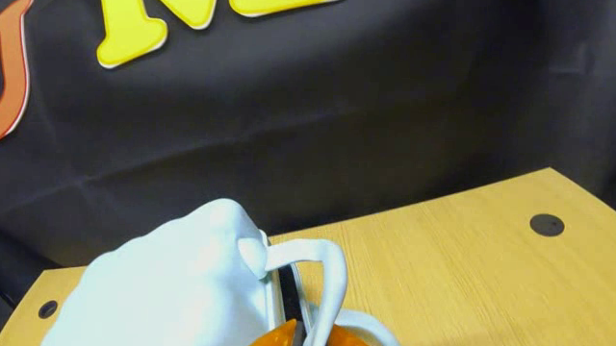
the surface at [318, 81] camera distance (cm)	37
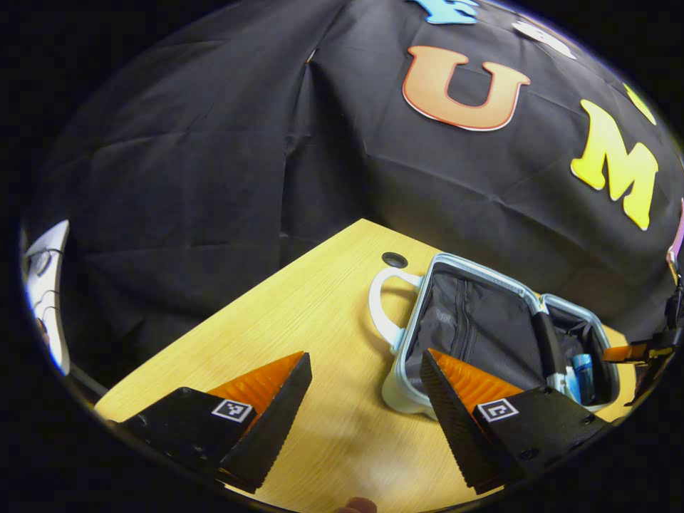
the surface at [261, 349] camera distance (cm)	21
